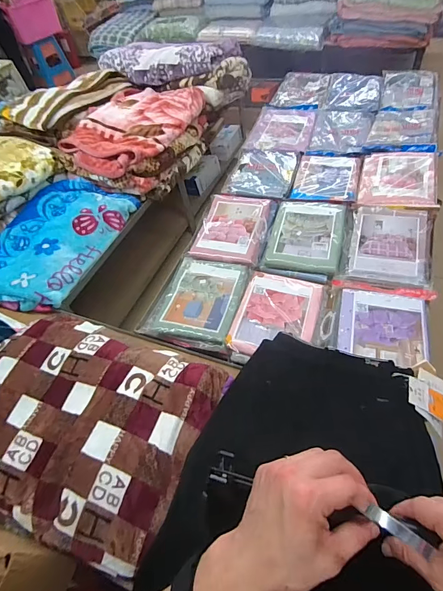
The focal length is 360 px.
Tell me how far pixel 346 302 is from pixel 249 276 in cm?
34.7

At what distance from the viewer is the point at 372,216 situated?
4.392 ft

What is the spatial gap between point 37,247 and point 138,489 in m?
1.051

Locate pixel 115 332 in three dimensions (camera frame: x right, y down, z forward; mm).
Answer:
(-345, 118, 1195)

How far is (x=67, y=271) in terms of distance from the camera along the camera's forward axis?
1431 millimetres

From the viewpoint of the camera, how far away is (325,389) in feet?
3.039

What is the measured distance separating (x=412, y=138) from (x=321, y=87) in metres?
0.718

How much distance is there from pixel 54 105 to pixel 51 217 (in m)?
0.623

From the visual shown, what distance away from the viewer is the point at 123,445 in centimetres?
88.3

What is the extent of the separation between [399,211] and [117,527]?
1311 mm

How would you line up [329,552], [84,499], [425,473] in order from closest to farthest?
1. [329,552]
2. [425,473]
3. [84,499]

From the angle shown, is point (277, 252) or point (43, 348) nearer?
point (43, 348)

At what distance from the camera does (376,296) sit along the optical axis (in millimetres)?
1132

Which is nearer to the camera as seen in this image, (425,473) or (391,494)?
(391,494)

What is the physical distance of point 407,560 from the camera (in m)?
0.300

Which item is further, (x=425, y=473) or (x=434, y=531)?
(x=425, y=473)

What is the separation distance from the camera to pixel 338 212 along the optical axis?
54.32 inches

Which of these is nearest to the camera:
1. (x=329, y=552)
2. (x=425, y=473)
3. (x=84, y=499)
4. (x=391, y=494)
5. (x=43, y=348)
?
(x=329, y=552)

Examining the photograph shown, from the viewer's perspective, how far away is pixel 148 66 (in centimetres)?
199.0

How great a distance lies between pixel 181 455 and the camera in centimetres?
87.1

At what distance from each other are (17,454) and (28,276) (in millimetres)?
675

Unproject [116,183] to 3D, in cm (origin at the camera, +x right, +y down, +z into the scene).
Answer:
(-47.6, -51.2, 162.4)

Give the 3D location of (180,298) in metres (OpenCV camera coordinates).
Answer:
(-0.144, 0.010, 1.267)
